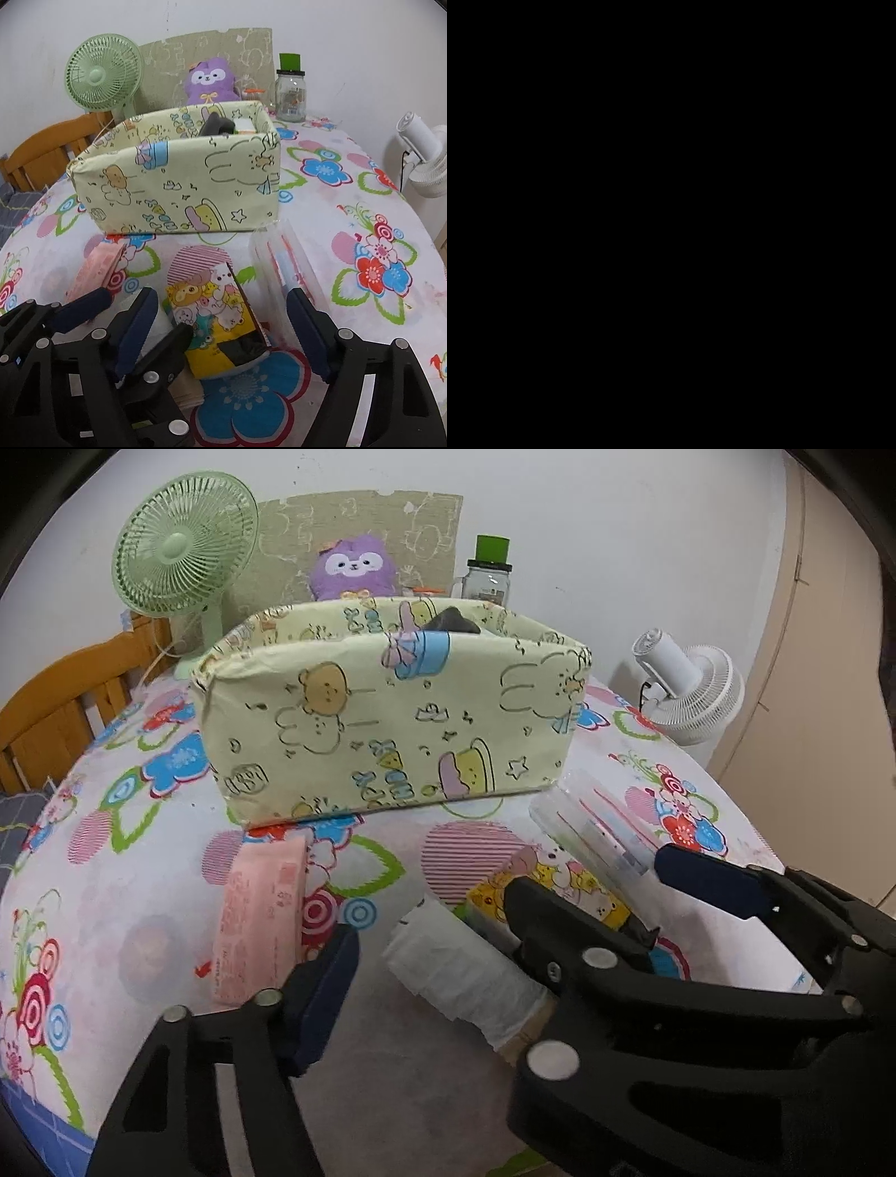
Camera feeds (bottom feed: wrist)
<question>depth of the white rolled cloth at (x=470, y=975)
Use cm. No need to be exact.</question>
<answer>Estimated at 11 cm.</answer>
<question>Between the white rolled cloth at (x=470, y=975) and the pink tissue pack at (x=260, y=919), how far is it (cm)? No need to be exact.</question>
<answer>About 9 cm apart.</answer>
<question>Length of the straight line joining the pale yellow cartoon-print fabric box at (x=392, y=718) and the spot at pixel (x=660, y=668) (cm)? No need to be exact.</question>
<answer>It comes to 71 cm.</answer>
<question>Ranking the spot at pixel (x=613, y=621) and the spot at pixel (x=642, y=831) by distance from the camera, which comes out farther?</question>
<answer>The more distant is the spot at pixel (x=613, y=621).</answer>
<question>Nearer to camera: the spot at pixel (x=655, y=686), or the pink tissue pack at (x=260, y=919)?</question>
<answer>The pink tissue pack at (x=260, y=919) is nearer the lens.</answer>
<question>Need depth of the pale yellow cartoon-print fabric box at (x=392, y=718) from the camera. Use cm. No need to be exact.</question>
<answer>15 cm from the camera.</answer>
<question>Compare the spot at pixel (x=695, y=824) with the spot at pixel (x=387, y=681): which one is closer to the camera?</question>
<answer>It looks like the spot at pixel (x=387, y=681) is nearer.</answer>
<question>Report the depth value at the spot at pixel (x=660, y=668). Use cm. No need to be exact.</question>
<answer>57 cm.</answer>
